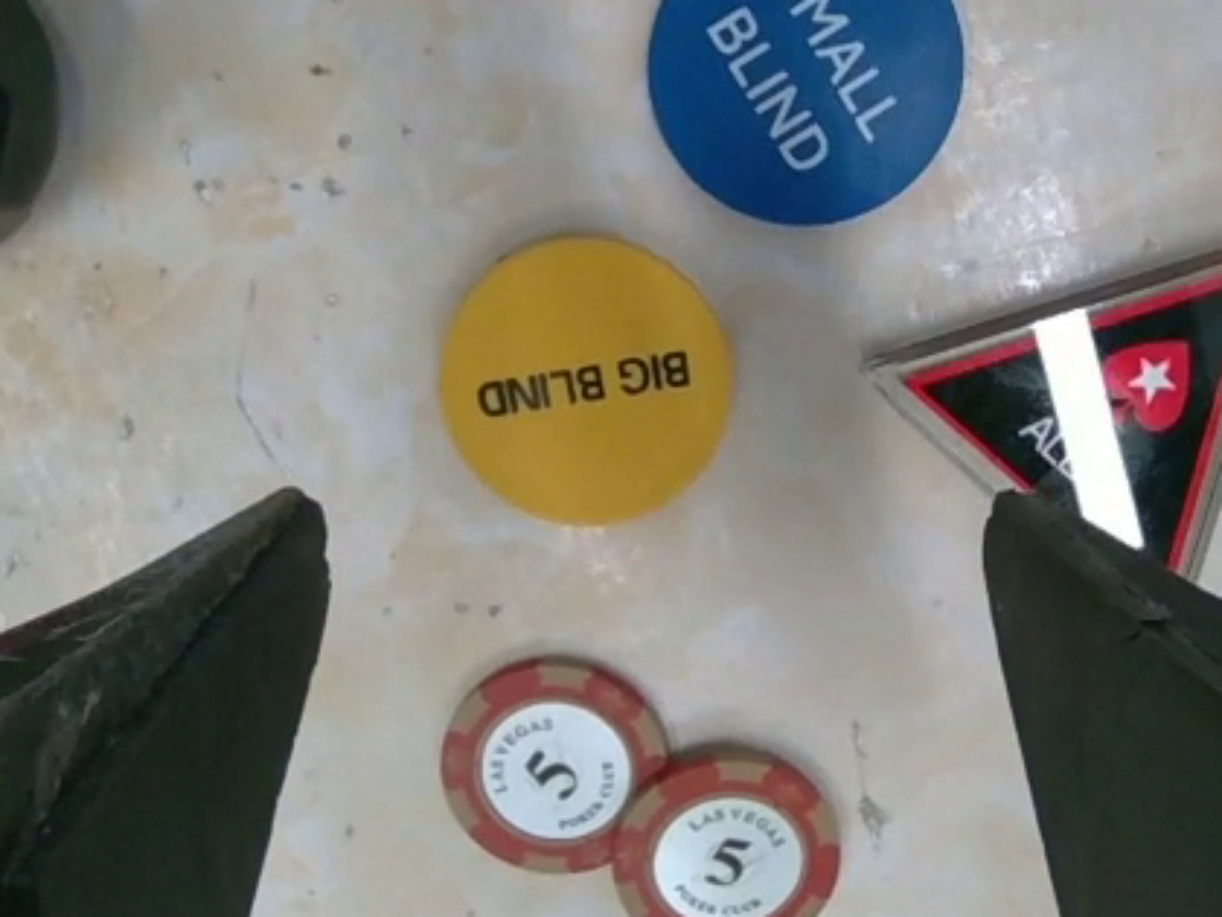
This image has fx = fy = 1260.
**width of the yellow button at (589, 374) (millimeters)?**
Somewhere near 47 mm.

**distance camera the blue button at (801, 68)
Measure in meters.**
It's roughly 0.194 m from the lens.

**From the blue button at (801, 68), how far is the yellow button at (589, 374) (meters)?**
Straight line: 0.059 m.

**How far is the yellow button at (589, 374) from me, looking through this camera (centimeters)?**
Its depth is about 20.5 cm.

